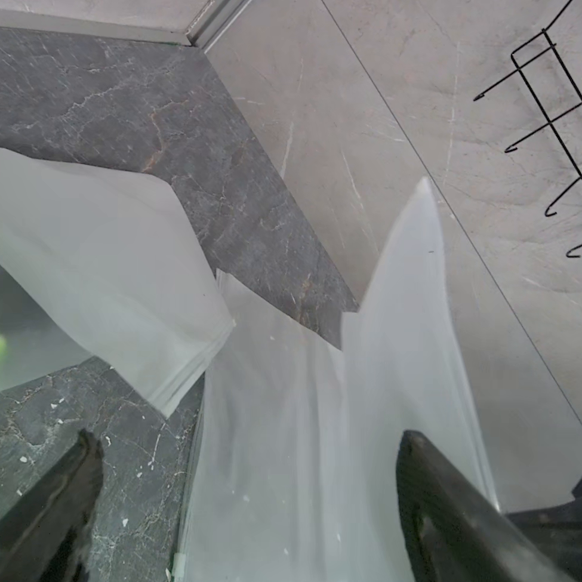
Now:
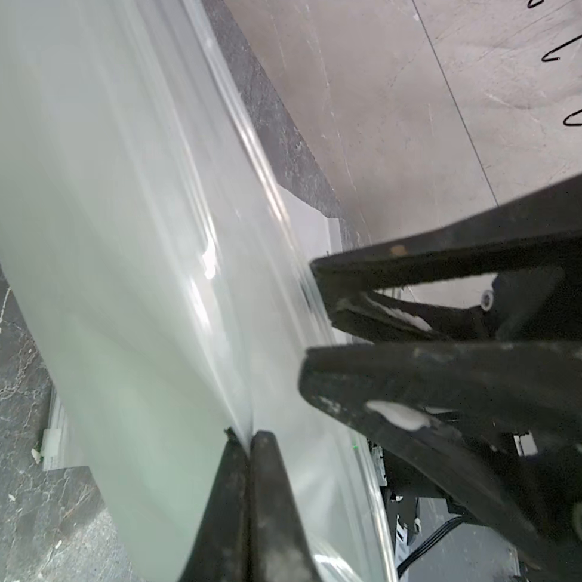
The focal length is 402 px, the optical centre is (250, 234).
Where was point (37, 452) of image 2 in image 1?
[169, 571]
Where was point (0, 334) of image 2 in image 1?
[152, 470]
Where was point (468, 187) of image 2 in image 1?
[521, 358]
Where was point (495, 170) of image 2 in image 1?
[544, 344]
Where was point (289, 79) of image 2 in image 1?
[347, 257]
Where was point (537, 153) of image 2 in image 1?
[581, 331]
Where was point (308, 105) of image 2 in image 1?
[364, 278]
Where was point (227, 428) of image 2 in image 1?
moved
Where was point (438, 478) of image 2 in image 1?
moved
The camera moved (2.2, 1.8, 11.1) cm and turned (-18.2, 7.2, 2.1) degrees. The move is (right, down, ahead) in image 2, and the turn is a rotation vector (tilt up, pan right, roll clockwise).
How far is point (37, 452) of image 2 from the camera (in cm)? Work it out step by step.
In image 1: (169, 571)
Lens distortion: small, but non-square pixels can throw off triangulation
Depth by eye ~ 20.0 cm
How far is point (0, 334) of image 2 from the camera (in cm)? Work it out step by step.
In image 1: (152, 470)
Lens distortion: small, but non-square pixels can throw off triangulation
Depth by eye ~ 20.2 cm
